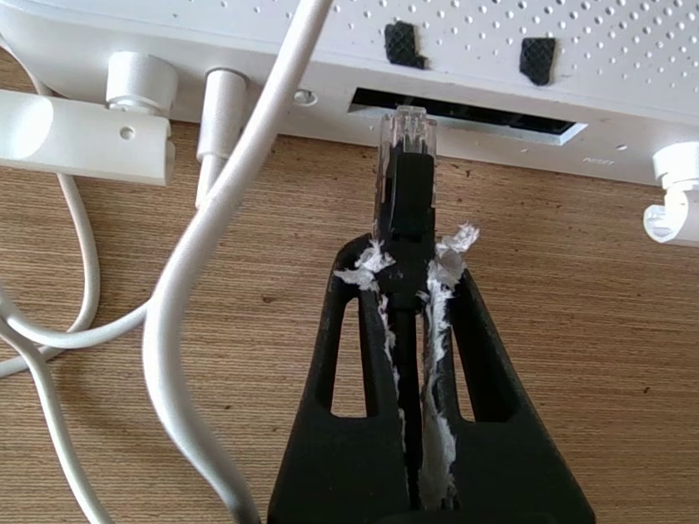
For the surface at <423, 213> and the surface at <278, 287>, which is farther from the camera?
surface at <278, 287>
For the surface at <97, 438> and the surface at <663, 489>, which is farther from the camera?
surface at <663, 489>
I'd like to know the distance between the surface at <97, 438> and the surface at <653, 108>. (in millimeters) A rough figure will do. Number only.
155
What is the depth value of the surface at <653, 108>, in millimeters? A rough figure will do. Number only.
131
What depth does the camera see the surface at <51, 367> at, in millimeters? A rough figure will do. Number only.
126
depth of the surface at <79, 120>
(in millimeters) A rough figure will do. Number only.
112
